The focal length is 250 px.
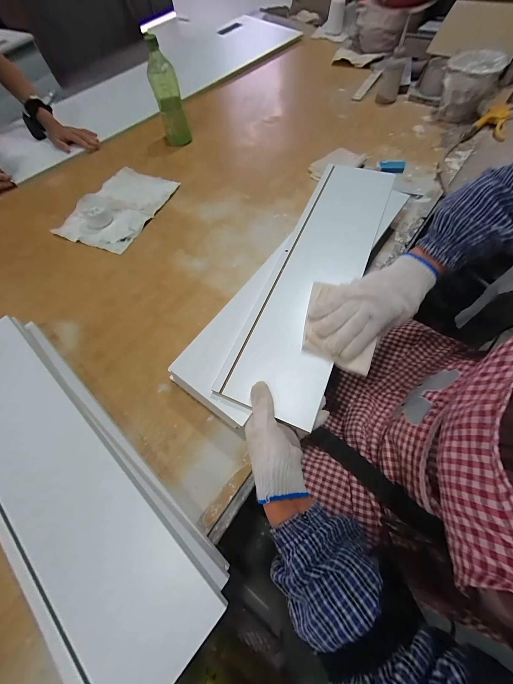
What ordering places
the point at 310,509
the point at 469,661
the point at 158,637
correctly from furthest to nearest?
1. the point at 158,637
2. the point at 310,509
3. the point at 469,661

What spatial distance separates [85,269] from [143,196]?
0.262m

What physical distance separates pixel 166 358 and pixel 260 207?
442mm

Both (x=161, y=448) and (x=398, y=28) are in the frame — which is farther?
(x=398, y=28)

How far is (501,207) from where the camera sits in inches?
11.21

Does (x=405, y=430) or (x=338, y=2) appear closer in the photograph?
(x=405, y=430)

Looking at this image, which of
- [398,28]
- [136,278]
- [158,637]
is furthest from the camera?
[398,28]

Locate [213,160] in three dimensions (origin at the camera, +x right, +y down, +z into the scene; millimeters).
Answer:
(-128, -533, 736)

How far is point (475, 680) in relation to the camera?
0.554 feet

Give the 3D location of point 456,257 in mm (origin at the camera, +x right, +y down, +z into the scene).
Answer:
(259, -109, 324)

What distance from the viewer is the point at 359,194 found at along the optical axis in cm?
59.9

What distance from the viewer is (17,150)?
80.1cm

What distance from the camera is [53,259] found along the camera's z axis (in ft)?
1.911

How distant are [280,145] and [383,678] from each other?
986 millimetres

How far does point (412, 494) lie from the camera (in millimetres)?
311

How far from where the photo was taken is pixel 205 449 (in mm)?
382

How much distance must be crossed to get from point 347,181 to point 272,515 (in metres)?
0.662

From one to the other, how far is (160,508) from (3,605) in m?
0.233

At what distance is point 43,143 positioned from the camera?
806 millimetres

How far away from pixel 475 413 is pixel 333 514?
26.4 cm

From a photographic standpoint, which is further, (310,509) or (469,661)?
(310,509)

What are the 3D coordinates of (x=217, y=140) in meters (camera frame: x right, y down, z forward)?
(-0.119, -0.621, 0.771)

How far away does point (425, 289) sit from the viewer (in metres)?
0.347
